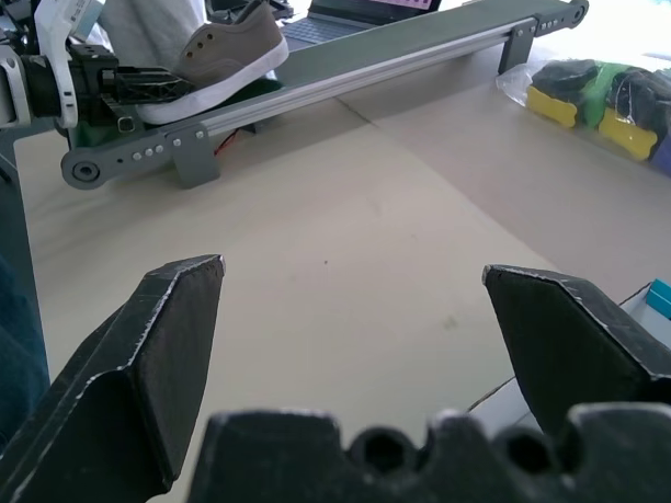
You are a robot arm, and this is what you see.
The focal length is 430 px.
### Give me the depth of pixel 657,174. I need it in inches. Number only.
18

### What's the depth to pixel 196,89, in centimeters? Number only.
42

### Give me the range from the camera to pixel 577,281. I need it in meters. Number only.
0.08

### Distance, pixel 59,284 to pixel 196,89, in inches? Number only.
9

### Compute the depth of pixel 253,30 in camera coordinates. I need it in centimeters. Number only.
42

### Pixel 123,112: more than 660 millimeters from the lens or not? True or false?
False

